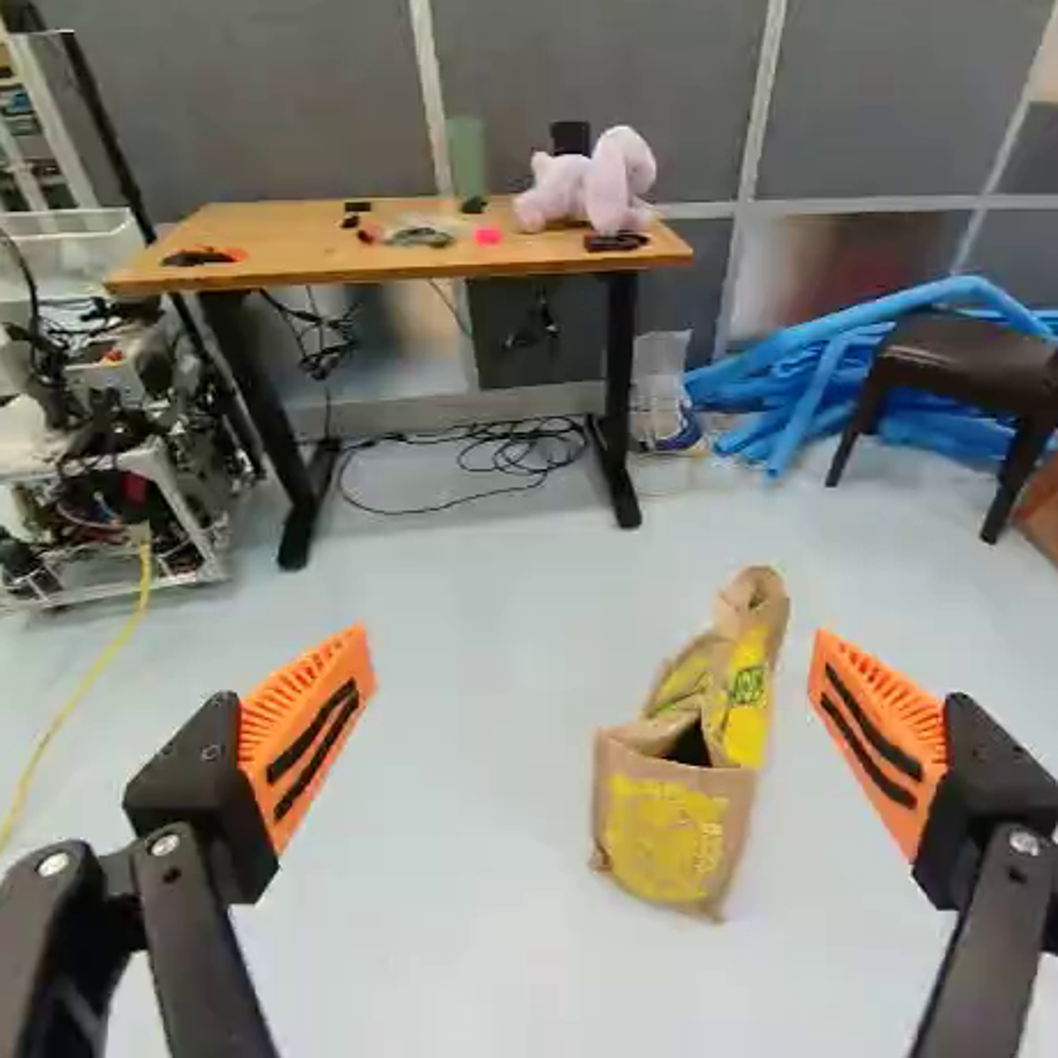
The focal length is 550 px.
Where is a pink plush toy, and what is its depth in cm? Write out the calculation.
Position in the image: (596, 189)
Edge pixels: (534, 179), (652, 179)
Size in the image = 652 - 534 = 118 px
Real size ~ 23.2 cm
Depth = focal length * real size / size in the image = 550 * 23.2 / 118 = 108.1 cm
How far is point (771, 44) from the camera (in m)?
1.341
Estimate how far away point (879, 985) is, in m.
0.775
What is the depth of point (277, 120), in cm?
122.3
